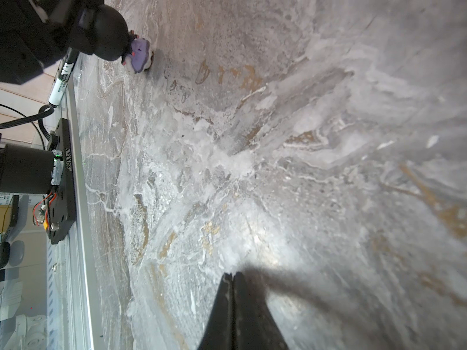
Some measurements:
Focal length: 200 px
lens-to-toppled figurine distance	17.7 cm
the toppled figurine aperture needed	2.5 cm
